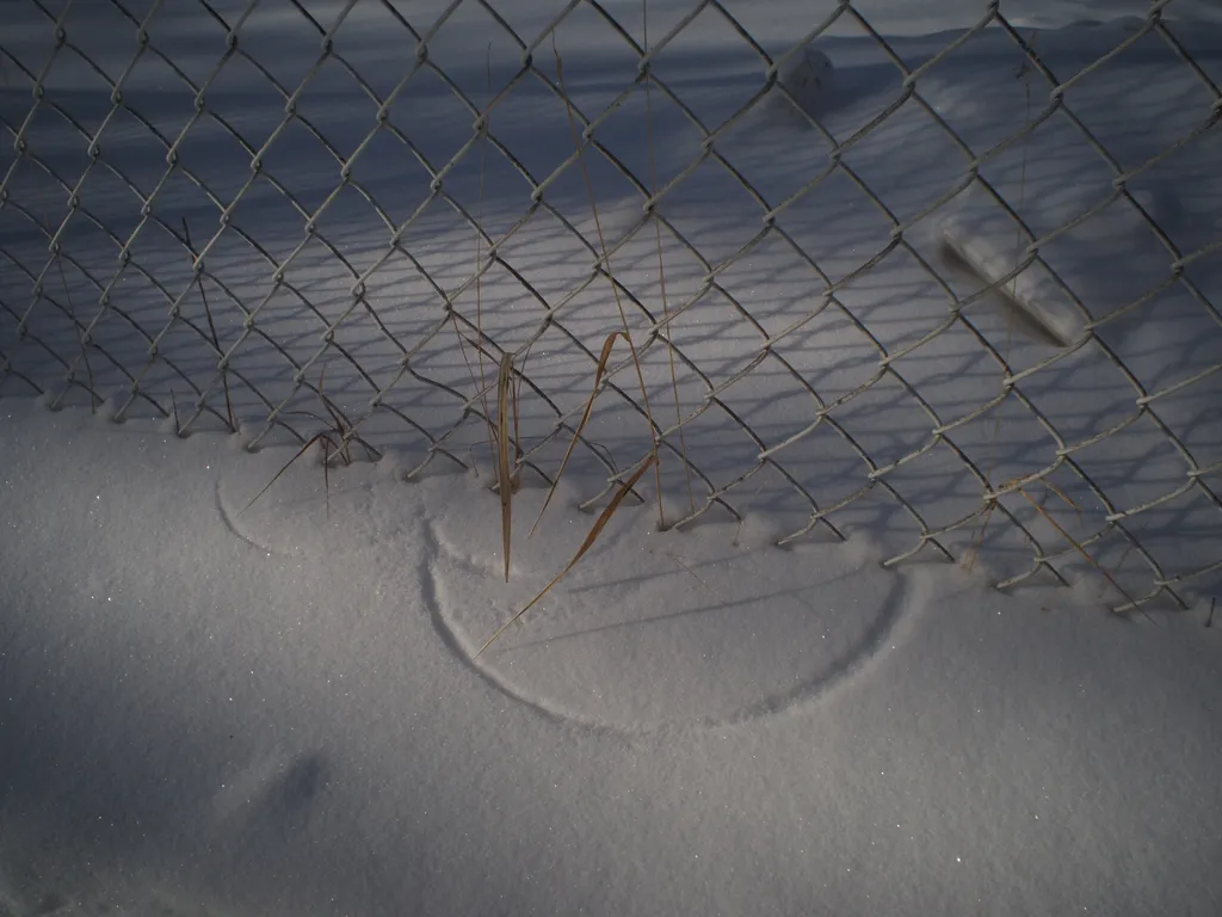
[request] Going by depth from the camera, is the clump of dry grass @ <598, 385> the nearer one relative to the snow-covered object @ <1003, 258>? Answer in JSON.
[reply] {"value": true}
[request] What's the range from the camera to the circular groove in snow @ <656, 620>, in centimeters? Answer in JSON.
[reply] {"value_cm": 95.9}
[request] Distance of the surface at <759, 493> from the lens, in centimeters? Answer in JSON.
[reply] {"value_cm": 104.6}
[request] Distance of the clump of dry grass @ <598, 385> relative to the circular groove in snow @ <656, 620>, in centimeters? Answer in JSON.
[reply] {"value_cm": 16.8}
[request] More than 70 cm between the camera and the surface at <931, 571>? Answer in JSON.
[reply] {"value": true}
